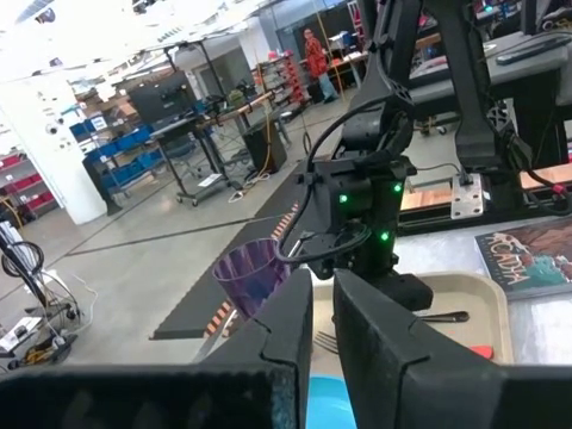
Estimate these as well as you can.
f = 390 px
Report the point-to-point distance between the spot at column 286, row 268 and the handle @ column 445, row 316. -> 0.21 m
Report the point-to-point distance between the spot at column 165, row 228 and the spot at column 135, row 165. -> 1.53 m
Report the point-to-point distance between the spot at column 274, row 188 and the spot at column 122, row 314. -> 1.96 m
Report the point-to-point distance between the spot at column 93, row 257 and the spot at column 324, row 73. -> 3.82 m
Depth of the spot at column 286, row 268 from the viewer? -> 0.47 m
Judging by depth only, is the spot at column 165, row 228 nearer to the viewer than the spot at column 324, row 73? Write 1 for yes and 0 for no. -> 1
